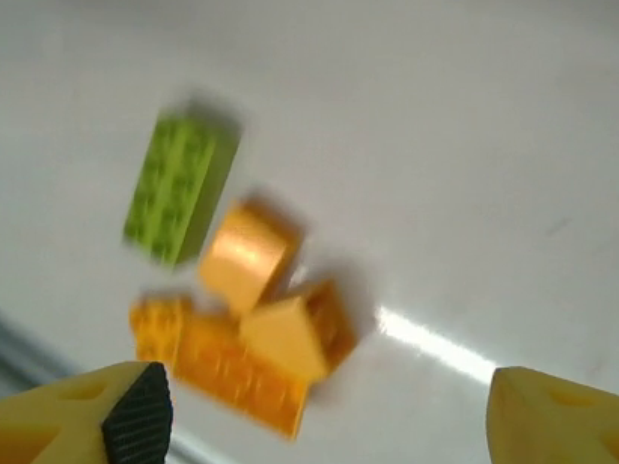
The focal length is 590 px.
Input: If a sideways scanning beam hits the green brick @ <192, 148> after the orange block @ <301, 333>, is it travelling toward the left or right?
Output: left
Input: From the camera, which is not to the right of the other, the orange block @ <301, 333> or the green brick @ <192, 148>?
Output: the green brick
